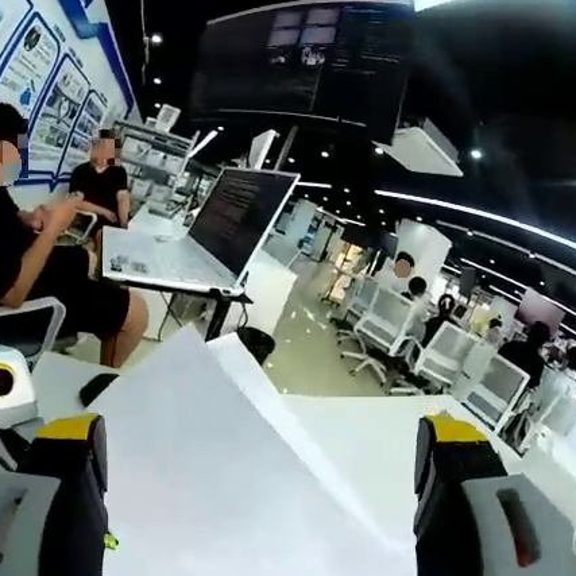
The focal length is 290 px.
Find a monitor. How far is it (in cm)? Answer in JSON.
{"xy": [240, 211], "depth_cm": 59.1}
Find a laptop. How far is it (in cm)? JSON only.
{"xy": [211, 258], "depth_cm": 61.3}
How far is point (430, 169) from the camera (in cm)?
277.3
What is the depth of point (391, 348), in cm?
248.7
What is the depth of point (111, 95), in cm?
282.6
